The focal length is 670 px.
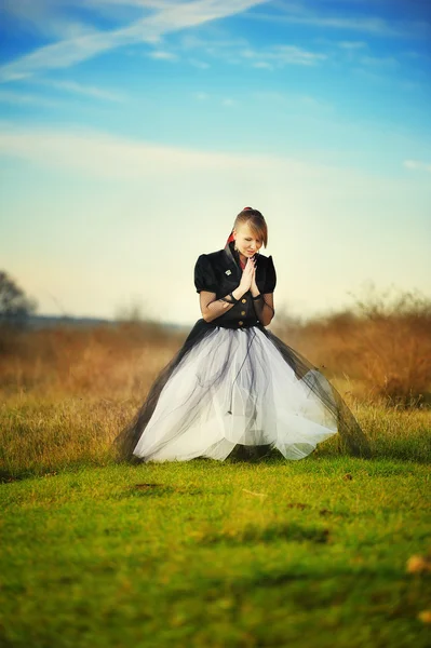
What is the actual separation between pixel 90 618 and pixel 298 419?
3915mm

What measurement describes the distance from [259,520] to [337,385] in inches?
377

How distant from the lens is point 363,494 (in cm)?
549

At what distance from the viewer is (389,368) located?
41.7ft

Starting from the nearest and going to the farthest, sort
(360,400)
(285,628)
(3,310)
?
(285,628) < (360,400) < (3,310)

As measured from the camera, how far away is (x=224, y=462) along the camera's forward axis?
6.82 m

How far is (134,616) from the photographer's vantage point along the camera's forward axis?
311 centimetres

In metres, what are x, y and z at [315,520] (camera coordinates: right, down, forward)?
(0.69, 1.34, 4.59)

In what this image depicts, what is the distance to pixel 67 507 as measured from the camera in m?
5.23

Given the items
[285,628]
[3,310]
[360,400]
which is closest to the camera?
[285,628]

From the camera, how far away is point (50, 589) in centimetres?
348

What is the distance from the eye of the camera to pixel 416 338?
41.9 feet

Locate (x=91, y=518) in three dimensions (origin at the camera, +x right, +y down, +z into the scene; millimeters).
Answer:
(-891, 1399, 4812)

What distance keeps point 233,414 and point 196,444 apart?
51 centimetres

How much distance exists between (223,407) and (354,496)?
1678 millimetres

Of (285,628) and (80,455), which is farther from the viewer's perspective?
(80,455)

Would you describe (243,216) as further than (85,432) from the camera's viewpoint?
No

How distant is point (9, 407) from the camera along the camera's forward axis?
11984 millimetres

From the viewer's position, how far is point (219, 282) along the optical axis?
6977 mm

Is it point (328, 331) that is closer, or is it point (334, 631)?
point (334, 631)

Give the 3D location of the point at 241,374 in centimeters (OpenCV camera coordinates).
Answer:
(26, 51, 675)

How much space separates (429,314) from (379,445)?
630 cm

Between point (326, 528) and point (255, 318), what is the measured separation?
3.09 meters
